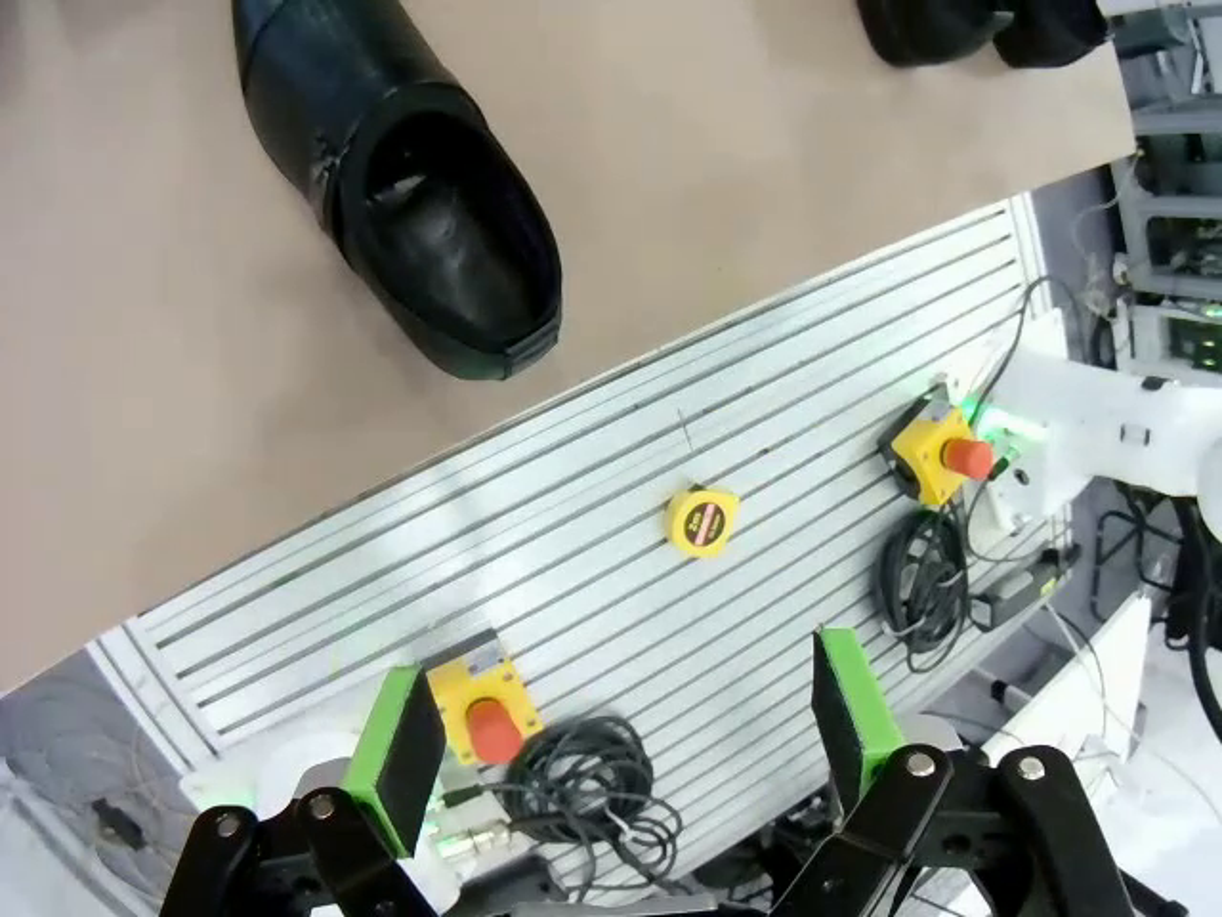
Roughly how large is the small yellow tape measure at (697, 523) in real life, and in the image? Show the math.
True size ~ 5.7 cm
Opposite edges: (689, 553), (708, 489)
Apparent size = sqrt((708 - 689)**2 + (553 - 489)**2) = 67 px
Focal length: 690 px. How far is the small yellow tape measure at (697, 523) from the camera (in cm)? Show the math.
Distance from the camera = focal length * true size / apparent size = 690 * 5.7 / 67 = 58.7 cm
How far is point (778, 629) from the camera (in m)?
0.67
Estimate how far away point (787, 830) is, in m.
0.71
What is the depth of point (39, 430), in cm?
29.2
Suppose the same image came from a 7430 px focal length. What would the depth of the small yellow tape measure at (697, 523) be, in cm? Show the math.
Distance from the camera = focal length * true size / apparent size = 7430 * 5.7 / 67 = 632.1 cm
